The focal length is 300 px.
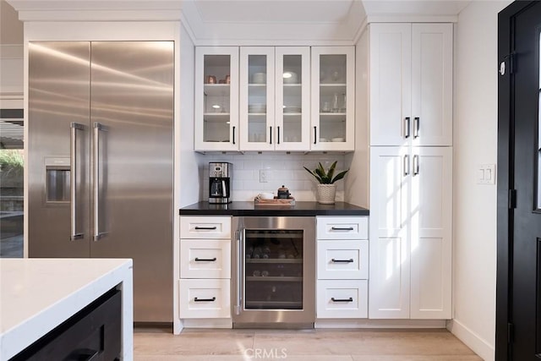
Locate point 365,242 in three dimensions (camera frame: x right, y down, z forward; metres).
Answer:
(0.74, 0.48, 2.30)

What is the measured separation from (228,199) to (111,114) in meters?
1.19

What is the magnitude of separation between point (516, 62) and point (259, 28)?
74.0 inches

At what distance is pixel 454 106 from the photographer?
2299 mm

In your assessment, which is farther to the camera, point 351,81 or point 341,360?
point 351,81

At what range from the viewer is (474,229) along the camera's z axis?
2.09 metres

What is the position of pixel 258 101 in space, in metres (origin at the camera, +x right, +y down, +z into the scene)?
(-0.11, -0.72, 2.71)

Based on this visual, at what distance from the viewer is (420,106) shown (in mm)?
2311

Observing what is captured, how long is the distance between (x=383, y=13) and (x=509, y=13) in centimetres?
81

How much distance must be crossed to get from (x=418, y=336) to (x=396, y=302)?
0.99 ft

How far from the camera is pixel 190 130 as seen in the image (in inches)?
102

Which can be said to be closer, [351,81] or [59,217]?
[59,217]

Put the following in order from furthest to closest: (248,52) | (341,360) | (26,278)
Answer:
(248,52), (341,360), (26,278)

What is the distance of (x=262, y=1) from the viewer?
7.55 ft

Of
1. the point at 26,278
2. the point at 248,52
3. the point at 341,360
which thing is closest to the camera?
the point at 26,278

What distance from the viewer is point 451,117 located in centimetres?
230

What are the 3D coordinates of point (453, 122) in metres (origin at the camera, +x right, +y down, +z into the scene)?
(1.42, -0.45, 2.30)

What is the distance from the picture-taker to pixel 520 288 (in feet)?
5.53

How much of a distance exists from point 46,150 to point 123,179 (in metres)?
0.63

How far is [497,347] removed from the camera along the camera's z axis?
184cm

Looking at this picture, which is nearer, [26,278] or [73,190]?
[26,278]

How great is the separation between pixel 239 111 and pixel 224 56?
0.51 metres

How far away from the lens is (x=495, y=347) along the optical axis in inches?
73.3
